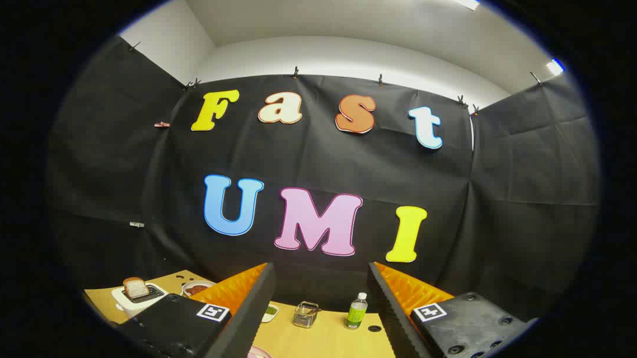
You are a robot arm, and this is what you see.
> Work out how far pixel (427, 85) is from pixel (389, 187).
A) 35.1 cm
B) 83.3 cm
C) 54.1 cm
B) 83.3 cm
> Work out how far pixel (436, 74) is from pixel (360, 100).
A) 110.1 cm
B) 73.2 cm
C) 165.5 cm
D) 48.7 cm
B) 73.2 cm
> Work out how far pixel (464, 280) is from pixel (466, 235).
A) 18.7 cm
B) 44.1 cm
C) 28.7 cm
C) 28.7 cm
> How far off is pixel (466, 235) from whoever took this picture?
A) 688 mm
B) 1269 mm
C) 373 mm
A) 688 mm
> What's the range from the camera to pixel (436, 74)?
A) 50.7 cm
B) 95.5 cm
B) 95.5 cm
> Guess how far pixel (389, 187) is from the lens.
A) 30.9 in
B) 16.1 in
A) 30.9 in
